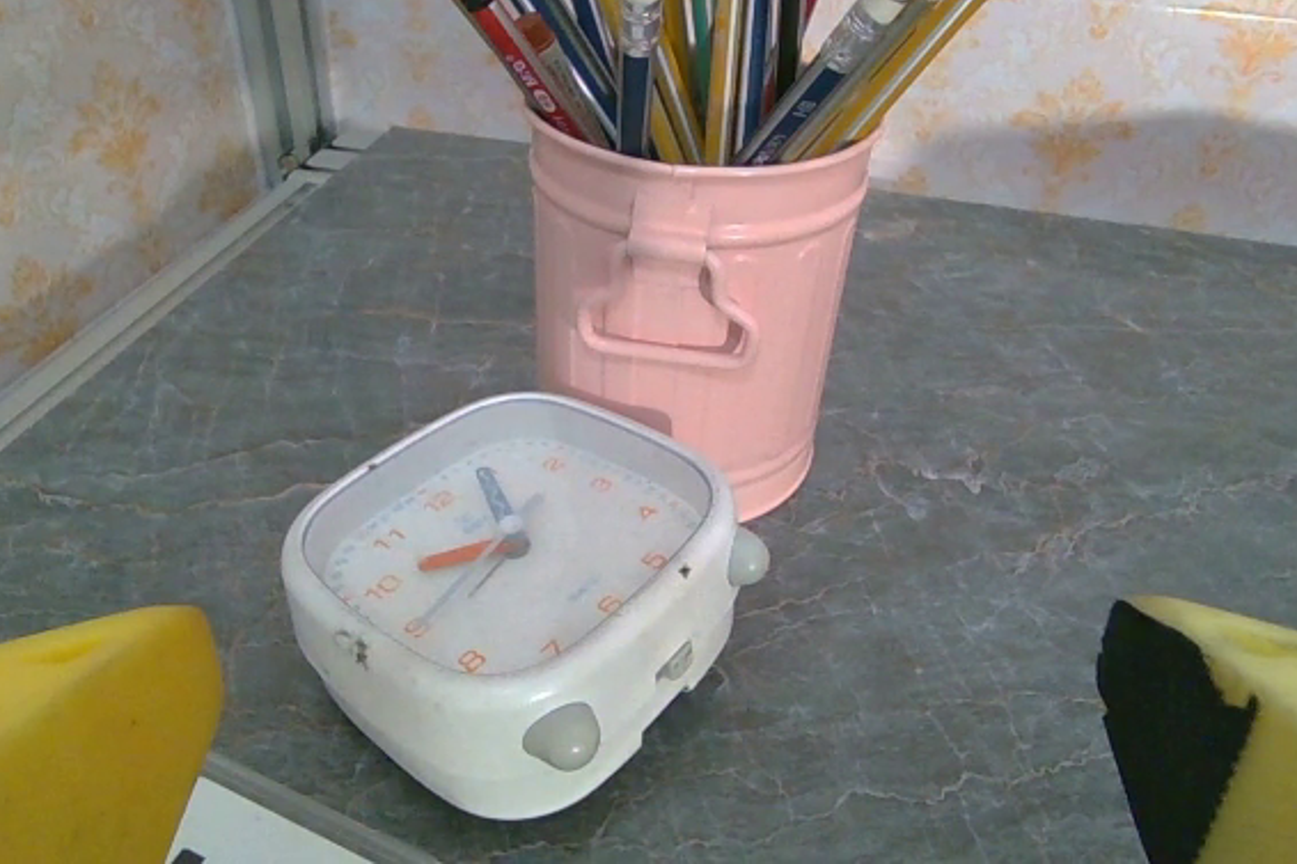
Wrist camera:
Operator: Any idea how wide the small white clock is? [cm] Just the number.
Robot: 9.3
